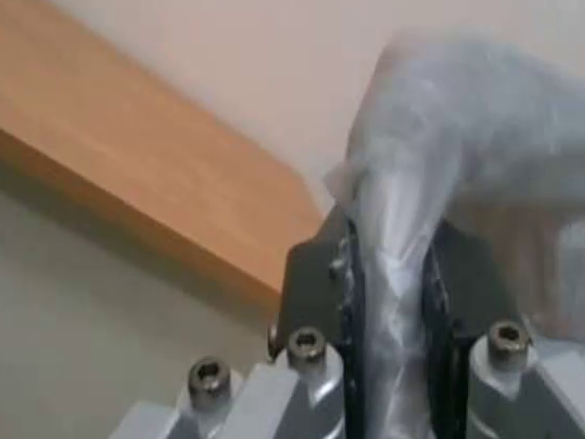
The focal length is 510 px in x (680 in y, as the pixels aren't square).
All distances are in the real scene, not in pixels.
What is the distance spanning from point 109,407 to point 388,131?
0.284 meters

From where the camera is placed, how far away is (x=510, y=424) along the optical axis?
0.090 meters

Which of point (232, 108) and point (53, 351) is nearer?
point (53, 351)

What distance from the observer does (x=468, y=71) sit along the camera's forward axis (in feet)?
0.459

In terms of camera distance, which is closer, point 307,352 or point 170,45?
point 307,352

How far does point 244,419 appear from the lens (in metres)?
0.082

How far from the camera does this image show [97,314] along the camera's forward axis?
1.095ft

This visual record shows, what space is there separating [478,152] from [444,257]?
35mm

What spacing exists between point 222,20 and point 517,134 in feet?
1.535

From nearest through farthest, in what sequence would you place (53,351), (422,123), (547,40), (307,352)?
(307,352) < (422,123) < (53,351) < (547,40)

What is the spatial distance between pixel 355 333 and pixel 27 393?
0.298 metres

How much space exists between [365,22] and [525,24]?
193mm

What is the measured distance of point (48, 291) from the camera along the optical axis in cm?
32.3

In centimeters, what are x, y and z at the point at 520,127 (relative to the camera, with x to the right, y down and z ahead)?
(6.6, -2.0, 14.0)

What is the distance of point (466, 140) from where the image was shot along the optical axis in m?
0.137

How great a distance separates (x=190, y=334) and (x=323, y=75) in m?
0.318

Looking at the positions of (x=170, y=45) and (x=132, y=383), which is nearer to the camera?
(x=132, y=383)

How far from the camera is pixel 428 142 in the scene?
131 mm

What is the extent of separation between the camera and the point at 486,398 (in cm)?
9.1

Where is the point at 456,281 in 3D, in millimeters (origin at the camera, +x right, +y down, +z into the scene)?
(36, 10, 109)

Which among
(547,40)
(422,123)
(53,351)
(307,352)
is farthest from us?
(547,40)

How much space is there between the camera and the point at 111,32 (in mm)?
587

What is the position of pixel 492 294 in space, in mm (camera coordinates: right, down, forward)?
(43, 12, 105)
